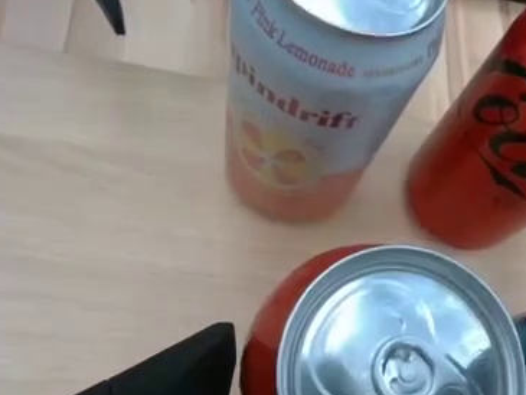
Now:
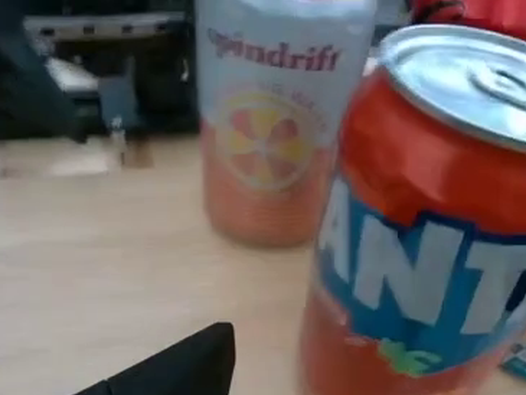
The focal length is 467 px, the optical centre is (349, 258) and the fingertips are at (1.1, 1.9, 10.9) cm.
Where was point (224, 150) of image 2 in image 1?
[237, 142]
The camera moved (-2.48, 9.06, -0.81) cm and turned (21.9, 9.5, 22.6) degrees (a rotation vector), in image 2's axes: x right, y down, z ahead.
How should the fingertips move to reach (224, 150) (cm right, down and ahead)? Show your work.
Same point in image 1: (237, 142)
Lens distortion: small
Corrected for the turn = (237, 142) rotated by (-21.9, -9.5, -22.6) degrees = (150, 389)
Disparity in y = 389 - 150 = 239 px
Pixels from centre = 389 - 258 = 131 px
Depth = (focal length * move down - pixels from centre * move ahead) / disparity = (467 * 9.06 - 131 * (-0.81)) / 239 = (4231.02 - (-106.11)) / 239 = 4337.13 / 239 = 18.1 cm
Right of the camera = (x - centre x) * depth / focal length = (224 - 349) * 18.1 / 467 = -4.8 cm
Down from the camera = (y - centre y) * depth / focal length = (150 - 258) * 18.1 / 467 = -4.2 cm
Offset = (right, down, depth) - fingertips = (-4.8, -4.2, 18.1) - (1.1, 1.9, 10.9) = (-5.9, -6.1, 7.2) cm
Would closing now pinch that exact spot? no
